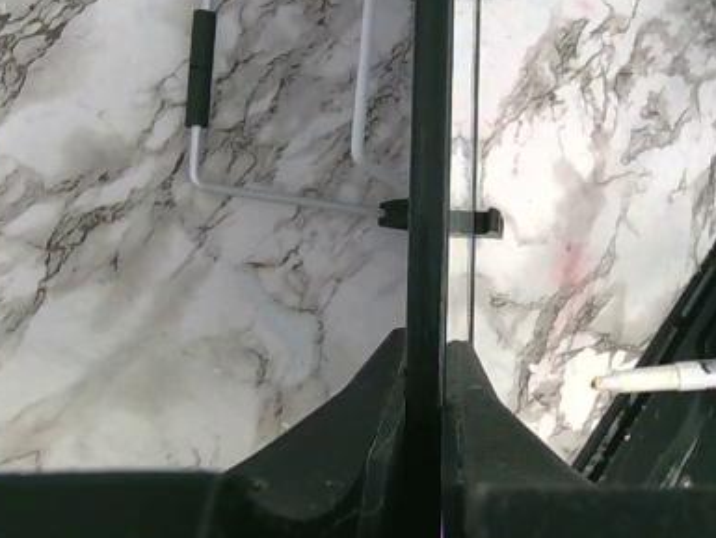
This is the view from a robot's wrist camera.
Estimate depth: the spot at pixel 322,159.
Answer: The spot at pixel 322,159 is at a depth of 37.9 cm.
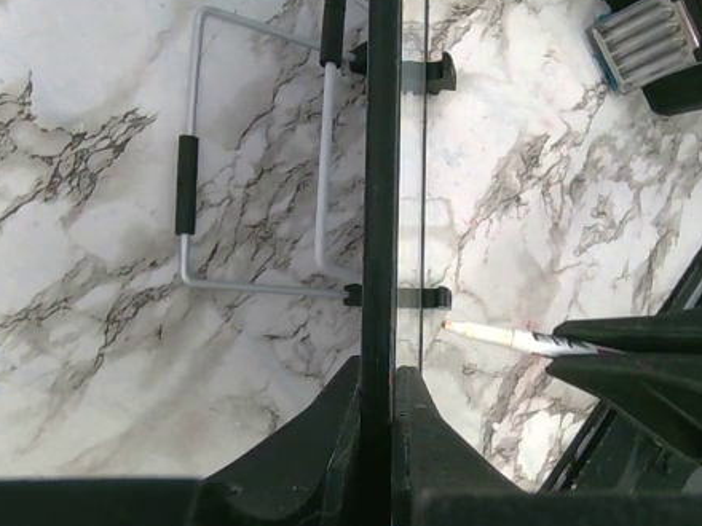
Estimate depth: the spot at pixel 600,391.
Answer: The spot at pixel 600,391 is at a depth of 25.2 cm.
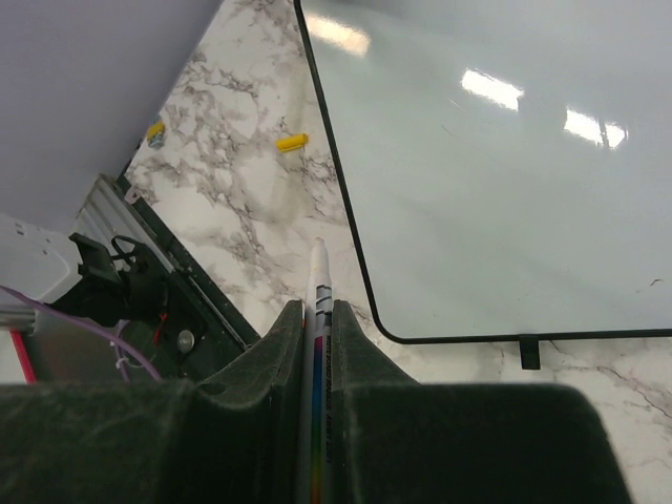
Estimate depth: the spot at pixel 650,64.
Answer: The spot at pixel 650,64 is at a depth of 22.5 cm.
